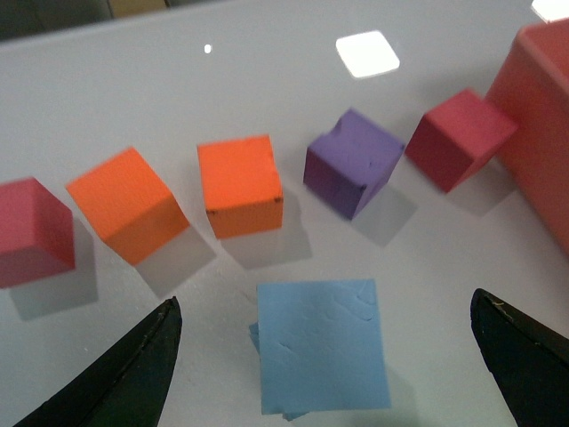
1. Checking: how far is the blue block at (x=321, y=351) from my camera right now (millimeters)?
approximately 165 millimeters
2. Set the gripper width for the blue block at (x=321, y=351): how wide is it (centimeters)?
approximately 6 centimeters
